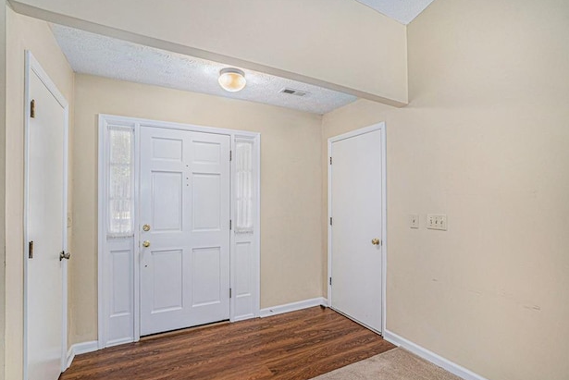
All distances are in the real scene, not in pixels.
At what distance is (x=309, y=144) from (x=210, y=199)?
1479 millimetres

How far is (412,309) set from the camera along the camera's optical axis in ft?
8.11

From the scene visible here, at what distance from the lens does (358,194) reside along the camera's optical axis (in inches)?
123

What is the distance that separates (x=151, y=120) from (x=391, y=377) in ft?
10.1

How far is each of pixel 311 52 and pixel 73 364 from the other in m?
3.08

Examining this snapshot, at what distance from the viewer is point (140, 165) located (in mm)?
2703

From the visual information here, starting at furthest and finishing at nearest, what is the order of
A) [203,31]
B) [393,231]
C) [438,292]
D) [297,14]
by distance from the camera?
[393,231], [438,292], [297,14], [203,31]

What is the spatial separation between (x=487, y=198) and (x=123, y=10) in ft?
8.19

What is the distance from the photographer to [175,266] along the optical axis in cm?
286

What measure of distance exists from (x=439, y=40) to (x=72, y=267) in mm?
3651

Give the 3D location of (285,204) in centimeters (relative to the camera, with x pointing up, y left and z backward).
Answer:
(-19, -1, -348)

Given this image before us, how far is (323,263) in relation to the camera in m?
3.68

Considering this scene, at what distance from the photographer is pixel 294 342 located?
8.63ft

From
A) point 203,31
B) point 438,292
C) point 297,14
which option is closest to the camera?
point 203,31

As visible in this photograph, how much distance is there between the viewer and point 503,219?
6.11 ft

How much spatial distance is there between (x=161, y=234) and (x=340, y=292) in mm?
2158

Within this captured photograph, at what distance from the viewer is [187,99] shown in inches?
116

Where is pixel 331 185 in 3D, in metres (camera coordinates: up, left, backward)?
(0.06, -0.60, -3.54)

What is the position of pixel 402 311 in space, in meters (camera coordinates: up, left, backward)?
(-1.12, -1.08, -2.56)

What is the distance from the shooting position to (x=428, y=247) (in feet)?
7.68

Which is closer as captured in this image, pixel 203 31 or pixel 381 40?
pixel 203 31

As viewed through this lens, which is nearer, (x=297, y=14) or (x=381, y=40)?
(x=297, y=14)

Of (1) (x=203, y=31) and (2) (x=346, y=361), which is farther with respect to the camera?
(2) (x=346, y=361)
